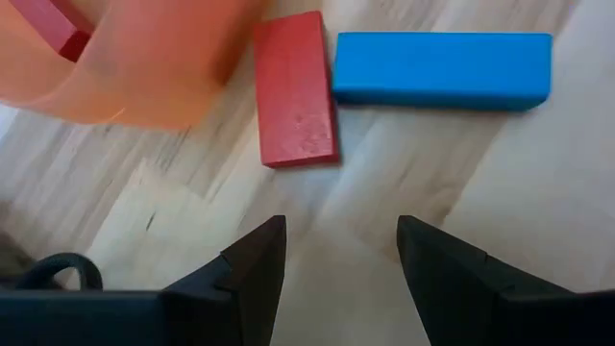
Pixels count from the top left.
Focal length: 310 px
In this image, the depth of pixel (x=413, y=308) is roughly 11.5 cm.
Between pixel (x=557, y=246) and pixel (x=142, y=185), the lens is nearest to pixel (x=557, y=246).
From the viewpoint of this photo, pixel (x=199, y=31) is 11.4 cm away.
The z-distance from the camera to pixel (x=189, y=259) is 14.0 cm.
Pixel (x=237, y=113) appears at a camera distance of 14.1 cm.
